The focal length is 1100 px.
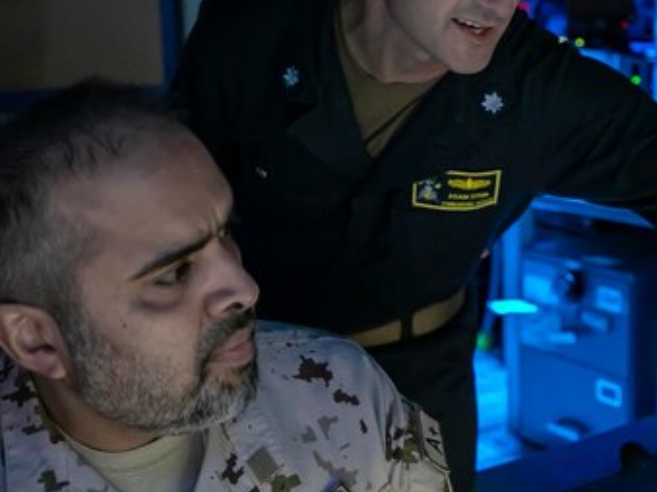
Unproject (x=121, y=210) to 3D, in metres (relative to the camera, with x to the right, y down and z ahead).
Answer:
(-0.24, -0.04, 1.28)

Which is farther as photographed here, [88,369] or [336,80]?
[336,80]

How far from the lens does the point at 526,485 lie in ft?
7.60

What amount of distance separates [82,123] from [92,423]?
36cm

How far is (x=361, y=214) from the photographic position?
188 centimetres

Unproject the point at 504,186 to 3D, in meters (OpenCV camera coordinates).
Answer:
(0.30, -0.10, 1.85)

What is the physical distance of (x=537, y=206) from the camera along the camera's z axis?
3844 millimetres

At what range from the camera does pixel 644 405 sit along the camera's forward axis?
11.6 ft

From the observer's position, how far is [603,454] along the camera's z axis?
8.13 ft

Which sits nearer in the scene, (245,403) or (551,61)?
(245,403)

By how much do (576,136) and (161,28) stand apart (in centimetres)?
123

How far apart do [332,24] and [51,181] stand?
746mm

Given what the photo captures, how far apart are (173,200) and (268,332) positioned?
0.94 ft

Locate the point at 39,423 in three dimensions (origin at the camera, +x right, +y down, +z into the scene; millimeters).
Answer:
(-332, 204, 1313)

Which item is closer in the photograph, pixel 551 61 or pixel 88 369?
pixel 88 369

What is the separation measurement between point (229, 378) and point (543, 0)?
517 cm

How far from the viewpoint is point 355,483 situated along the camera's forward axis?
1337 mm

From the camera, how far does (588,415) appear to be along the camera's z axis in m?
3.67

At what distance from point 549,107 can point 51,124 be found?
82cm

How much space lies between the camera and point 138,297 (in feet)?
4.23

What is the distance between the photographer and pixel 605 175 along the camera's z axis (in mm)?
1730
